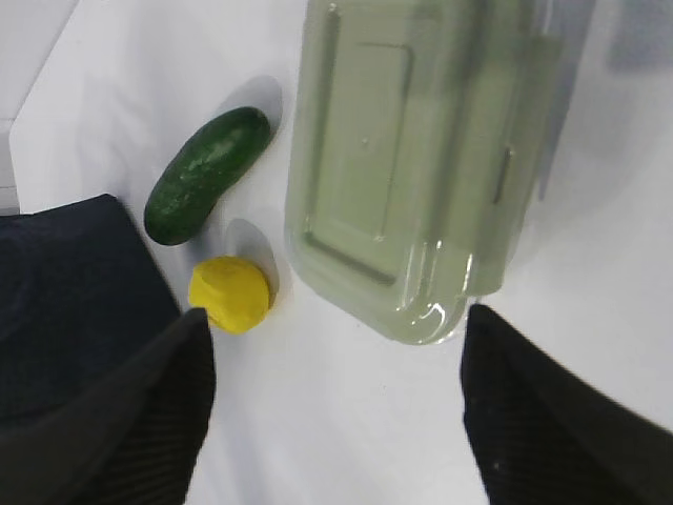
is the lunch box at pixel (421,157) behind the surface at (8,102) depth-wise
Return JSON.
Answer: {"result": false}
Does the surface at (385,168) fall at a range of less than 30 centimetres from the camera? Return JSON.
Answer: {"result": true}
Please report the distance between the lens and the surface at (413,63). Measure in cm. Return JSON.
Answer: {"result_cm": 17.2}
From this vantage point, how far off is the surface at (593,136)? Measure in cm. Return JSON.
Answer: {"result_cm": 18.6}
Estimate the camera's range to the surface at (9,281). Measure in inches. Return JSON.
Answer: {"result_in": 15.1}
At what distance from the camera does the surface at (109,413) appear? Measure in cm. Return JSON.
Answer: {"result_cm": 7.6}
